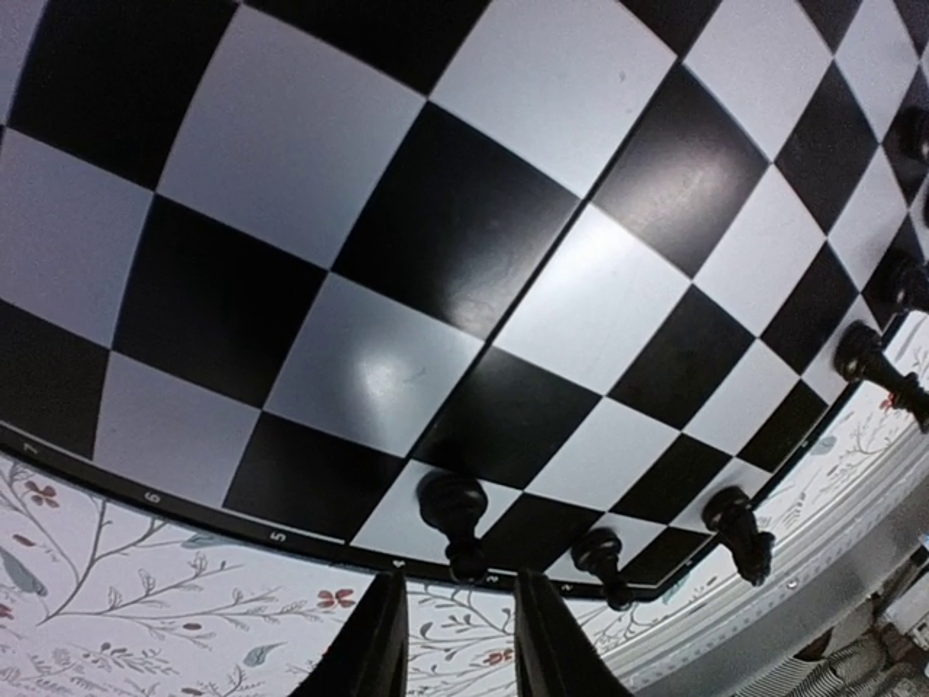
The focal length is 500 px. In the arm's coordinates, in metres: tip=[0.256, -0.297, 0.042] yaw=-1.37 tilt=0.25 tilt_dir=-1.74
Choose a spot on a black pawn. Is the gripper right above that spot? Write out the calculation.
Black pawn: at (457, 520)
Spot straight below the gripper: (458, 580)
Gap right in the picture ≈ 0.002 m
Gap up in the picture ≈ 0.006 m
Picture right, in the arm's axes = (cos(yaw), sin(yaw)) = (cos(-1.37), sin(-1.37)) = (0.199, -0.980)
Picture up, in the arm's axes = (-sin(yaw), cos(yaw)) = (0.980, 0.199)
Move = gap right * picture right + gap up * picture up = 0.002 * (0.199, -0.980) + 0.006 * (0.980, 0.199) = (0.006, -0.001) m
Goal = tip + move = (0.256, -0.297) + (0.006, -0.001) = (0.262, -0.298) m
Length of the move = sqrt(0.006^2 + (-0.001)^2) = 0.006 m
Lined up (within 0.02 m)? 0.006 < 0.02, so yes
